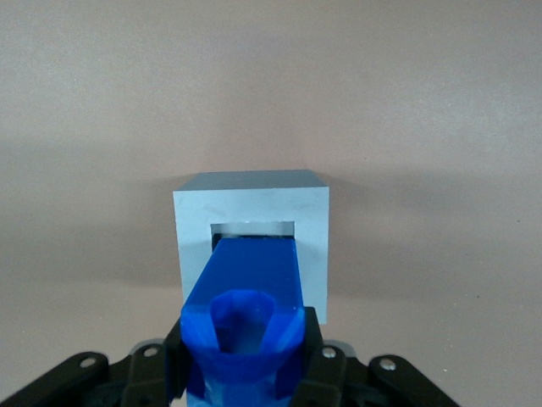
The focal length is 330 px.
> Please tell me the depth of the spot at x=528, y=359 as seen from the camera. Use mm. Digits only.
315
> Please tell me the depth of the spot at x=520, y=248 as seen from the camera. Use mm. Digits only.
287
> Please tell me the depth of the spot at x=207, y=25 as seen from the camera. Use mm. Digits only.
234
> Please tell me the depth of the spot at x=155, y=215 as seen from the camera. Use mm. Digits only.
265
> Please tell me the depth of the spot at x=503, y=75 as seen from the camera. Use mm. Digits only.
253
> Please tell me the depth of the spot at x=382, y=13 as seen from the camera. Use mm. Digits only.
238
